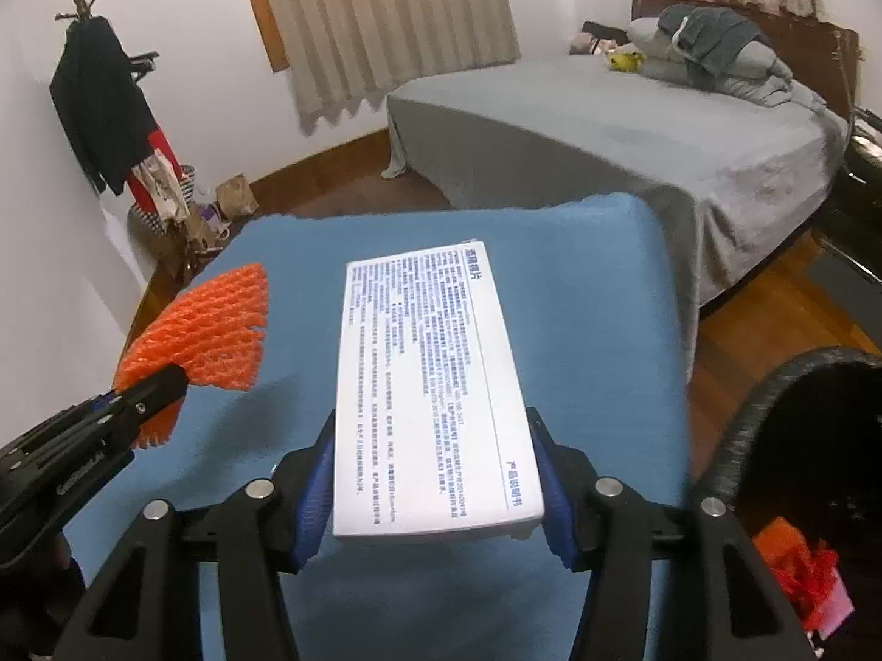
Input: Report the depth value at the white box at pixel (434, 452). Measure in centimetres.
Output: About 9.4 cm
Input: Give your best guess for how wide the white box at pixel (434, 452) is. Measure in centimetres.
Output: About 5.4 cm
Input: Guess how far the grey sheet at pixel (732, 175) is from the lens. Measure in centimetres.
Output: About 53.1 cm
